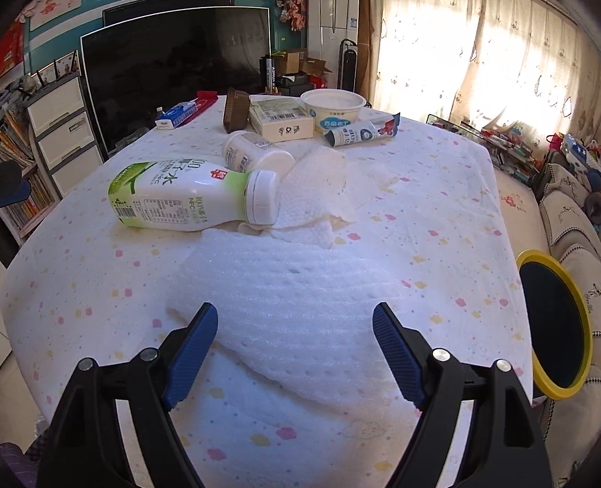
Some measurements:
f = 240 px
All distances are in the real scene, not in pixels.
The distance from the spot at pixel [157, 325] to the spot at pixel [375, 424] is 0.14 m.
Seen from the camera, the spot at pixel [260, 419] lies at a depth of 0.10 m.
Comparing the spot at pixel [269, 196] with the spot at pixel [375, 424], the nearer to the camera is the spot at pixel [375, 424].
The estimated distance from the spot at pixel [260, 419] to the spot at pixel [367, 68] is 2.91 m.
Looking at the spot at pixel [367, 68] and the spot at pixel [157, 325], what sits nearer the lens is the spot at pixel [157, 325].
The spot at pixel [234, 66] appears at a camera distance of 1.50 m.
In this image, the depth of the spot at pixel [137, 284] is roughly 0.15 m.
